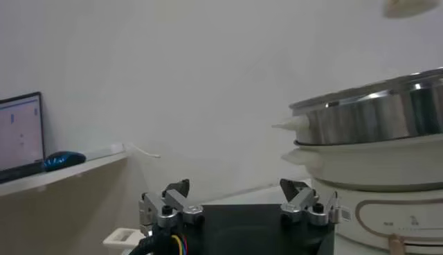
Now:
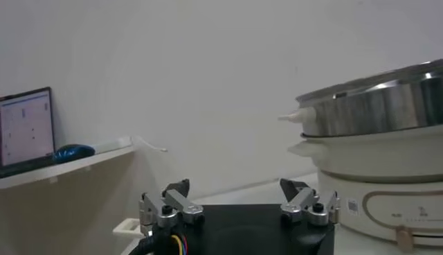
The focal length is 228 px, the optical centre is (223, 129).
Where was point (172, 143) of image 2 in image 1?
[165, 150]
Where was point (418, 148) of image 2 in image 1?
[409, 157]
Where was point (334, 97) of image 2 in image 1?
[327, 106]
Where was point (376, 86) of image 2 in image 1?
[368, 96]
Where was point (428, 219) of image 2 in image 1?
[419, 227]
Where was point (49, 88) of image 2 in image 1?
[39, 93]
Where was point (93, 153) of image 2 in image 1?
[84, 160]
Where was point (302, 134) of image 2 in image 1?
[295, 142]
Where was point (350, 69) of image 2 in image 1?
[342, 76]
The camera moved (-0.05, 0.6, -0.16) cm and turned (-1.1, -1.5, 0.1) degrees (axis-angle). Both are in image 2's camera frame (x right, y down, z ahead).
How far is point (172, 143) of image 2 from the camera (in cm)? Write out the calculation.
Match in image 1: (165, 150)
Lens distortion: small
Corrected for the turn = (165, 150) rotated by (1.1, 1.5, -0.1) degrees = (171, 146)
Parallax in y = 146 - 143 = 3 px, too small to triangulate
Estimated depth: about 75.2 cm
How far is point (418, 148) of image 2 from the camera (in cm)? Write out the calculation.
Match in image 1: (409, 157)
Lens distortion: small
Corrected for the turn = (409, 157) rotated by (1.1, 1.5, -0.1) degrees = (419, 153)
Parallax in y = 153 - 148 = 5 px, too small to triangulate
Estimated depth: about 26.6 cm
